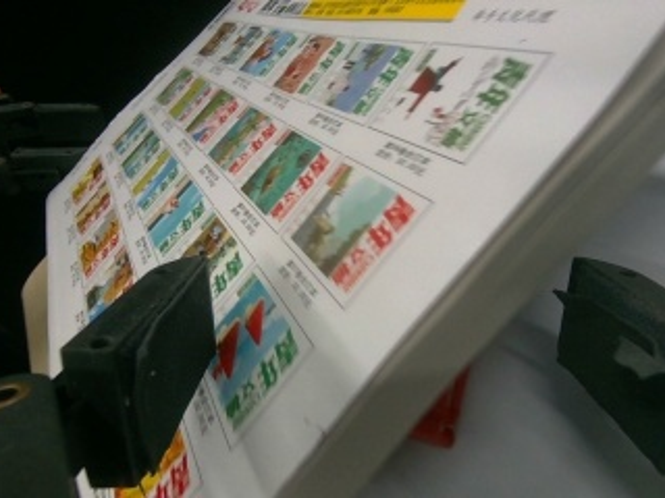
Input: what is distance of pixel <589, 96> to the camera
No need to be exact. Tell me briefly.
Output: 7 cm or so.
Input: what is distance of pixel <343, 368> to the camera
No need to be exact. Tell me briefly.
Output: 8 cm or so.
Input: what is distance of pixel <657, 476> to the camera
No need to be exact. Tell me briefly.
Output: 9 cm or so.
Input: what is distance of pixel <429, 422> to the camera
No need to be exact. Tell me briefly.
Output: 12 cm or so.
Input: what is distance of pixel <61, 264> to the camera
No need to be exact. Tell me briefly.
Output: 22 cm or so.
Input: what is distance of pixel <614, 218> to the camera
No need to be exact. Tell me briefly.
Output: 13 cm or so.
Input: From where this photo was taken, how far away is pixel <23, 158>? No need to be exact. Tell me briefly.
Output: Maybe 26 cm.
